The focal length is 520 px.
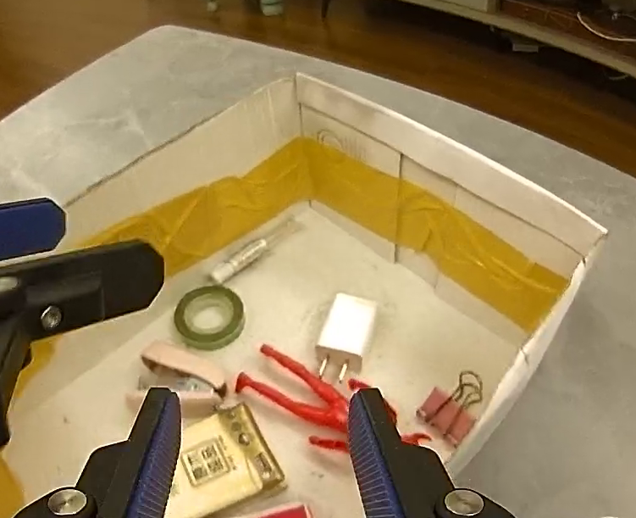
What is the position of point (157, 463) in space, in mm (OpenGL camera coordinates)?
(-31, -40, -94)

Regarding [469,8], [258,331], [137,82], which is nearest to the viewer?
[258,331]

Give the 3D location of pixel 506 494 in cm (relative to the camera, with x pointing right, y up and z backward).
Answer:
(11.0, -13.2, -26.3)

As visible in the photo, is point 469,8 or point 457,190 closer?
point 457,190

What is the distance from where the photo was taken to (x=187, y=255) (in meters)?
0.348

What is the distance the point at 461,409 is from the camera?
0.284 meters

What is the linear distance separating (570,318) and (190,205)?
0.272 metres

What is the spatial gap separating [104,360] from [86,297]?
252 millimetres

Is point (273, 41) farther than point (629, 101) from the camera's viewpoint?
Yes

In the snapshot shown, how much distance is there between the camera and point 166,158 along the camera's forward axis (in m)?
0.293

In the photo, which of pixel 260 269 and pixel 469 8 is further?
pixel 469 8

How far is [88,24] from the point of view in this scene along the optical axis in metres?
2.046

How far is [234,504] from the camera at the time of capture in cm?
25.0

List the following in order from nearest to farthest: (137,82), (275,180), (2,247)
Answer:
(2,247) < (275,180) < (137,82)

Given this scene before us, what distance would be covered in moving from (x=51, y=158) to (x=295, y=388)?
0.390 m

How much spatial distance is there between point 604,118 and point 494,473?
1355mm

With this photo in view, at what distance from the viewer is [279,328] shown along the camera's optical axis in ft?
1.139

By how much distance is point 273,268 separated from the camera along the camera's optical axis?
1.254ft

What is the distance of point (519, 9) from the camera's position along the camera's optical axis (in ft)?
4.341

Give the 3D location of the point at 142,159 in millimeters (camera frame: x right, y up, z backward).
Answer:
(-99, 57, -281)

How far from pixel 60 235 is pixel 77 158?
1.275 ft

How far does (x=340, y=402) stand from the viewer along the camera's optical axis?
294 millimetres
